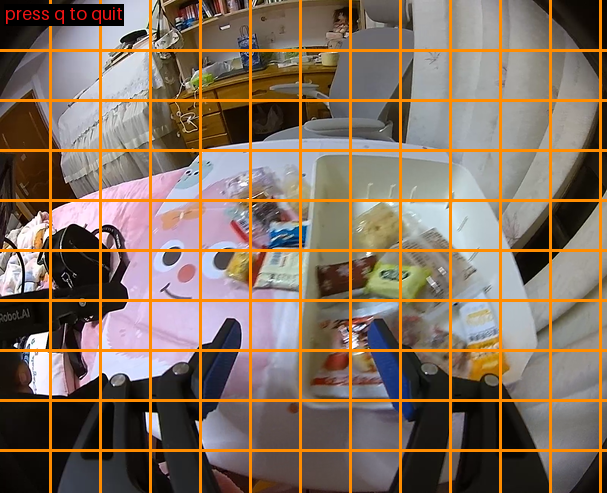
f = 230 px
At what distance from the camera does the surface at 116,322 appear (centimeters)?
29.9
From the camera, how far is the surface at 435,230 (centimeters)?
27.5
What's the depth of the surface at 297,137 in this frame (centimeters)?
91.0
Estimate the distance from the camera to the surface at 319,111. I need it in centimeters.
107.6
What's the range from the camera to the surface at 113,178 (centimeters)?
129.2
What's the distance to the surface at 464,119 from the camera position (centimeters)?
36.8
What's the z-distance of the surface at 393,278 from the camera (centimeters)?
24.5
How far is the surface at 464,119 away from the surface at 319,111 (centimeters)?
91.0
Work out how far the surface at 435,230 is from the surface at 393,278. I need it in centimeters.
10.4
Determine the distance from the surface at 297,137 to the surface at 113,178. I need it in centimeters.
155.2
